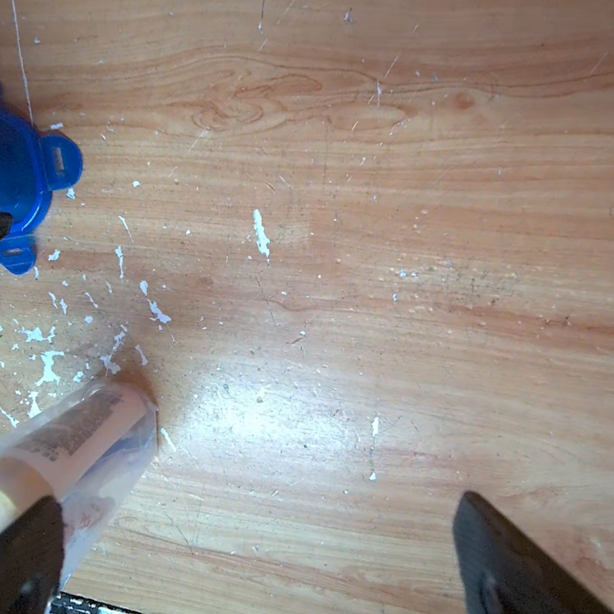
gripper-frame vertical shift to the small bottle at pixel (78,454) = 3.4 inches down.
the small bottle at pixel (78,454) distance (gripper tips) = 6.5 inches.
